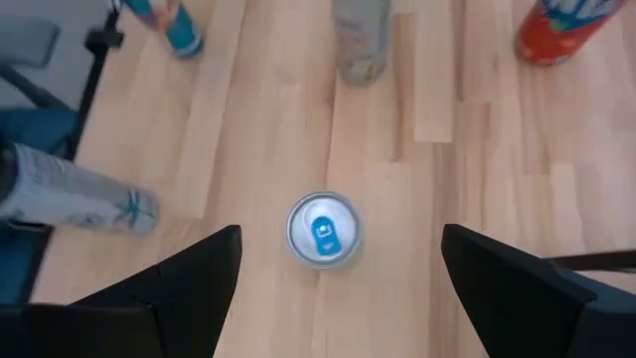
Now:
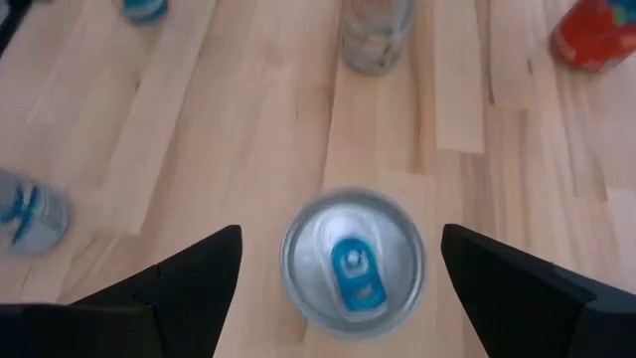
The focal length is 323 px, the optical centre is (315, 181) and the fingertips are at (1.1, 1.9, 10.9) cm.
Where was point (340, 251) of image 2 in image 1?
[316, 225]
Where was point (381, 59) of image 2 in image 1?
[367, 74]
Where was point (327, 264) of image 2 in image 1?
[310, 232]
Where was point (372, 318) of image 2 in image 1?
[333, 258]
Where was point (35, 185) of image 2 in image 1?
[136, 189]
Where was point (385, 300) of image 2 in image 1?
[339, 249]
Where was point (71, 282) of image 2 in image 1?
[164, 253]
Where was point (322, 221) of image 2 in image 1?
[306, 209]
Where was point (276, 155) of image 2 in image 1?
[292, 156]
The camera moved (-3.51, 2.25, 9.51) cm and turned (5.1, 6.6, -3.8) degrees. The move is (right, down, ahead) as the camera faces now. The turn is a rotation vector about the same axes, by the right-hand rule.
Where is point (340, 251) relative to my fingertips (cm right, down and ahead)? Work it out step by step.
In image 1: (316, 225)
Lens distortion: small
Without the rotation = (316, 225) rotated by (-5.1, -6.6, 3.8) degrees = (274, 254)
Shift in x = 274 - 340 = -66 px
Pixels from centre = 274 - 315 = -41 px
Depth = (focal length * move right - pixels from centre * move ahead) / shift = (323 * (-3.51) - (-41) * 9.51) / (-66) = (-1133.73 - (-389.91)) / (-66) = -743.82 / (-66) = 11.3 cm
Right of the camera = (x - centre x) * depth / focal length = (340 - 315) * 11.3 / 323 = 0.9 cm
Down from the camera = (y - centre y) * depth / focal length = (251 - 181) * 11.3 / 323 = 2.4 cm
From the fingertips = (right, down, depth) - fingertips = (0.9, 2.4, 11.3) - (1.1, 1.9, 10.9) = (-0.2, 0.5, 0.4) cm
If I closed now, would that point be between the fingertips? yes
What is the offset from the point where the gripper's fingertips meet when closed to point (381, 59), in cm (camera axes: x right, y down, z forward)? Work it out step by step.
In image 1: (367, 74)
Lens distortion: small
Without the rotation = (367, 74) rotated by (-5.1, -6.6, 3.8) degrees = (334, 109)
Shift in y = 109 - 59 = 50 px
Pixels from centre = 109 - 181 = -72 px
Depth = (focal length * move down - pixels from centre * move ahead) / shift = (323 * 2.25 - (-72) * 9.51) / 50 = (726.75 - (-684.72)) / 50 = 1411.47 / 50 = 28.2 cm
Right of the camera = (x - centre x) * depth / focal length = (381 - 315) * 28.2 / 323 = 5.8 cm
Down from the camera = (y - centre y) * depth / focal length = (59 - 181) * 28.2 / 323 = -10.7 cm
From the fingertips = (right, down, depth) - fingertips = (5.8, -10.7, 28.2) - (1.1, 1.9, 10.9) = (4.7, -12.6, 17.3) cm
If I closed now, would that point be between the fingertips? no
